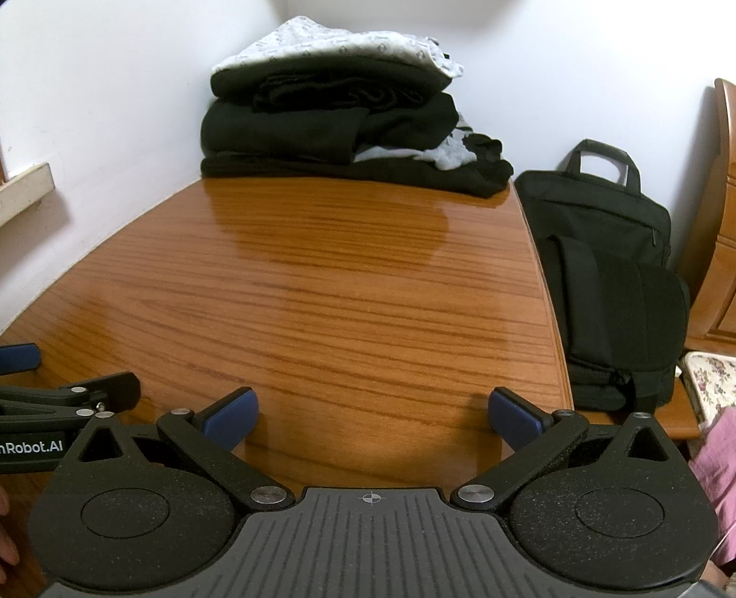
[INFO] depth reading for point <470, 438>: 0.15m.
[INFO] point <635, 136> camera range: 0.50m.
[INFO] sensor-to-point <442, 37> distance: 0.50m.
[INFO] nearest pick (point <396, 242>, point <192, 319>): Point <192, 319>.
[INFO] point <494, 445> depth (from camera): 0.15m.
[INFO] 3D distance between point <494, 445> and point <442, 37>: 0.66m.
